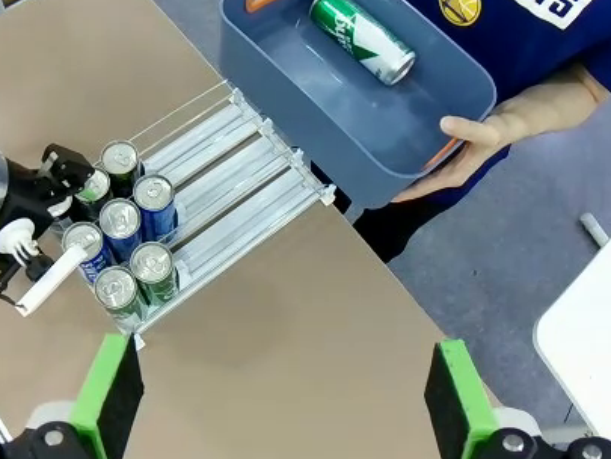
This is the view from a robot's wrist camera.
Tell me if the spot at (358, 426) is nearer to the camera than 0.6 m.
no
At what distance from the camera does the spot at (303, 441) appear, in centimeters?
I'd estimate 71.0 cm.
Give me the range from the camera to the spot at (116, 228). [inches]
The camera is 26.2 in from the spot at (116, 228).
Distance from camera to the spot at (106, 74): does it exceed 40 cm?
yes
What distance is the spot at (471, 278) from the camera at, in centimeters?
Depth: 176.6 cm.
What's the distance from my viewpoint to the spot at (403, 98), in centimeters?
71.3 cm, roughly.
